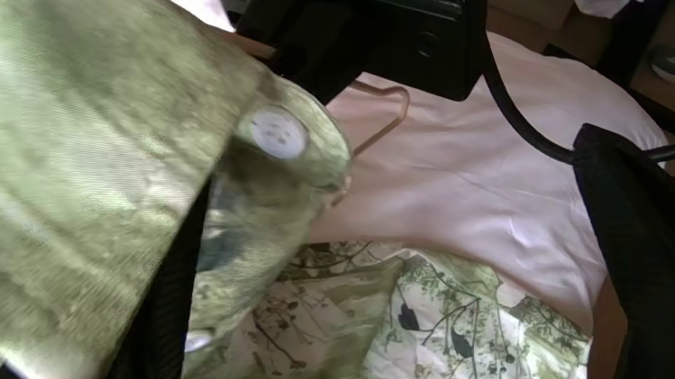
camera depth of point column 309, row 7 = 0.187 m
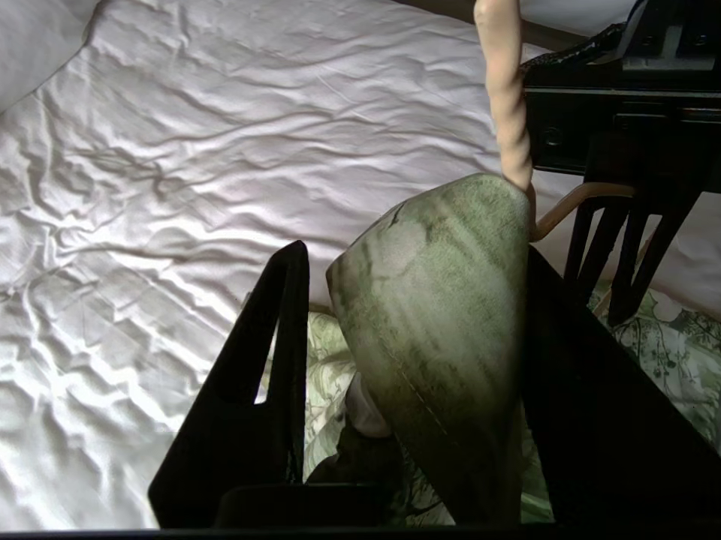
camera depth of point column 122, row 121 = 0.714 m
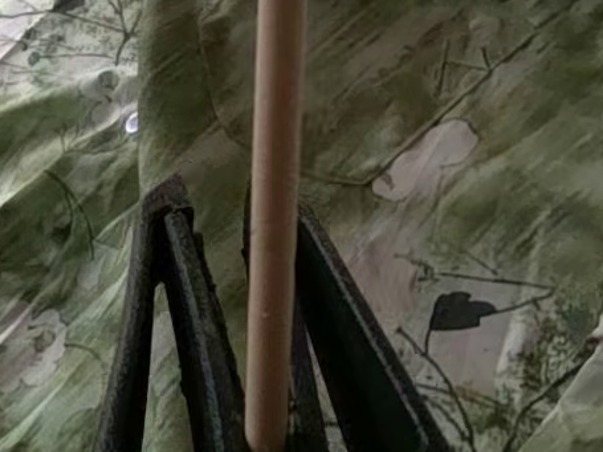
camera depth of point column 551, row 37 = 0.362 m
